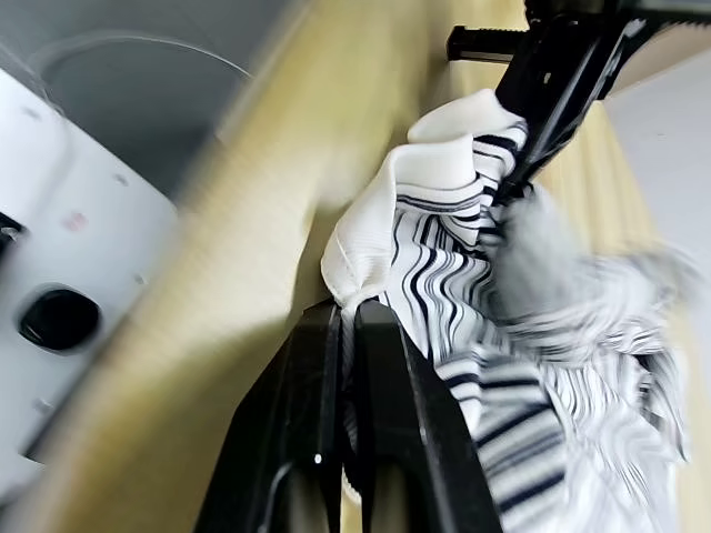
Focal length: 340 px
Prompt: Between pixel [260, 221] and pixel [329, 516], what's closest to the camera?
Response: pixel [329, 516]

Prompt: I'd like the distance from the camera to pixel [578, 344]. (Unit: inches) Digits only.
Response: 6

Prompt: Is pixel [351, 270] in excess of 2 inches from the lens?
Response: yes

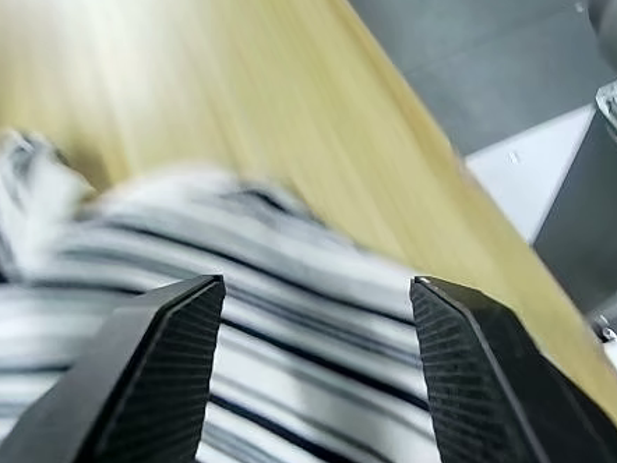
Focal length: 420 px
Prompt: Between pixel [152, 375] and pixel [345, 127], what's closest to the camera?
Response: pixel [152, 375]

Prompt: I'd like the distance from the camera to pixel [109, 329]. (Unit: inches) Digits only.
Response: 3

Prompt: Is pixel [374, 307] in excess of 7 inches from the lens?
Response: no

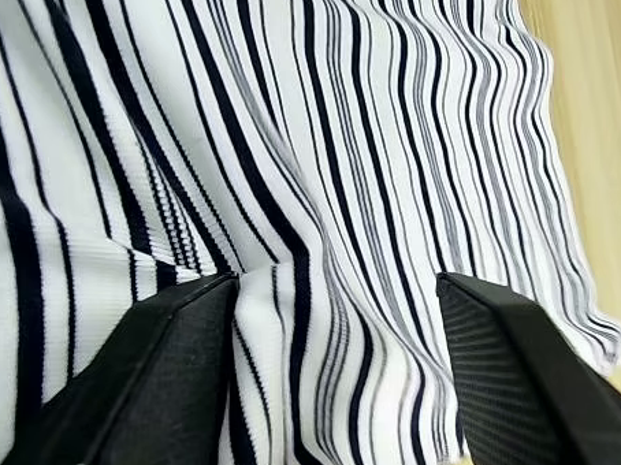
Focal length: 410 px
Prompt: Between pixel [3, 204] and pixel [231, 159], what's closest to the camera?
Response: pixel [3, 204]

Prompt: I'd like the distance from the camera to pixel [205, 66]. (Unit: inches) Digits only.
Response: 4

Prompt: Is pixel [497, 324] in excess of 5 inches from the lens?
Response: no

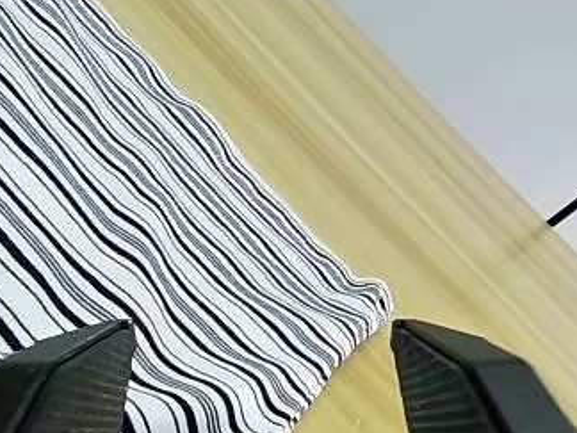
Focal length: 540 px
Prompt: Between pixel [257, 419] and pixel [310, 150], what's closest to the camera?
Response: pixel [257, 419]

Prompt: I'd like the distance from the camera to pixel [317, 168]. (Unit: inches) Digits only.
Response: 15

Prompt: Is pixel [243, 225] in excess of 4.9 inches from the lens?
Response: yes

